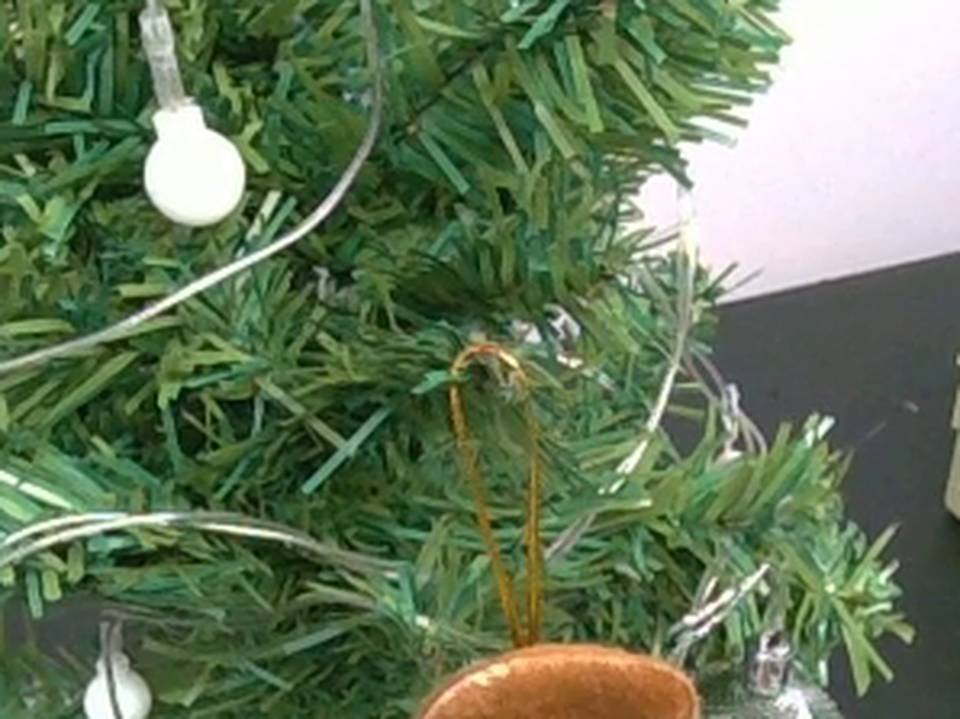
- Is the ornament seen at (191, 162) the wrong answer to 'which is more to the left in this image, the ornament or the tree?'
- no
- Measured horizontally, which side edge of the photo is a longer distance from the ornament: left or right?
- right
